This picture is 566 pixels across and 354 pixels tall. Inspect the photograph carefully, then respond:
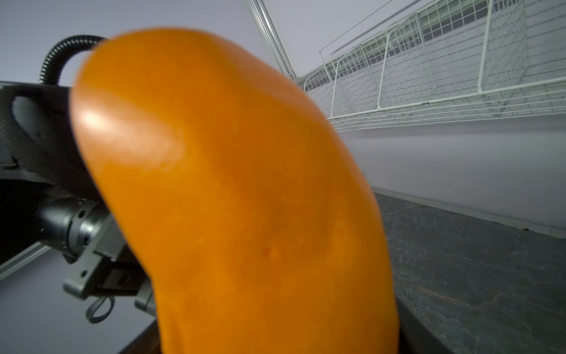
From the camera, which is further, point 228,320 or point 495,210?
point 495,210

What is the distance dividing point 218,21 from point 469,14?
0.59m

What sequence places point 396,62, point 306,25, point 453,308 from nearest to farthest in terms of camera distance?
point 453,308 < point 396,62 < point 306,25

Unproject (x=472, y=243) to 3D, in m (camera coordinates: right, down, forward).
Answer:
(0.355, 0.124, 0.371)

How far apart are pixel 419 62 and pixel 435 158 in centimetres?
19.8

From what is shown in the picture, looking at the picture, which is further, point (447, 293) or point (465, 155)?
point (465, 155)

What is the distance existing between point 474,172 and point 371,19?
0.35 m

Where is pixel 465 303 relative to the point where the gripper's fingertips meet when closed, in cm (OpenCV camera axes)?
(28.5, 14.0, 21.5)

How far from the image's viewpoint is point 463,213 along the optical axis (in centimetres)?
42.6

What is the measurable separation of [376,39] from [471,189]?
0.35 metres

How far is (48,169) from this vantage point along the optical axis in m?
0.12

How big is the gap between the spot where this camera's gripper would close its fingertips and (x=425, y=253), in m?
0.43

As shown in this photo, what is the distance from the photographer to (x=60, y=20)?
17.38 inches

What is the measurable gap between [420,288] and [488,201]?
22.4 cm

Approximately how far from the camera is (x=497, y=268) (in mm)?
325

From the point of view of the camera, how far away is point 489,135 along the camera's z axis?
1.125 ft

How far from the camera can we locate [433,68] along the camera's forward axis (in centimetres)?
35.0

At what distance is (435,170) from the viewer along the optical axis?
0.46 metres

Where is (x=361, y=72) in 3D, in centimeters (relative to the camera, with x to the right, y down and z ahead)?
(18.2, -21.7, 46.1)

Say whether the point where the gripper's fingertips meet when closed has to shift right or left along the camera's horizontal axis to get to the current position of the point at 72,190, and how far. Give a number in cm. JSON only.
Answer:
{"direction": "left", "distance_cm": 14.0}

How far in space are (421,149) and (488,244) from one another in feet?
0.67

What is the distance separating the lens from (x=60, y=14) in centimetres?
44.1

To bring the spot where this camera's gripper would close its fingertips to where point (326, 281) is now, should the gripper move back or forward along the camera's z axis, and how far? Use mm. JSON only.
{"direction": "back", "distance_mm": 44}

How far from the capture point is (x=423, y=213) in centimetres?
47.3

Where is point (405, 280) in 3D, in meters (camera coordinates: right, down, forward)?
(0.233, 0.193, 0.380)

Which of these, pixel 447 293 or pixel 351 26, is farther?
pixel 351 26

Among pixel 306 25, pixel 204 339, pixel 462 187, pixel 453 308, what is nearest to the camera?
pixel 204 339
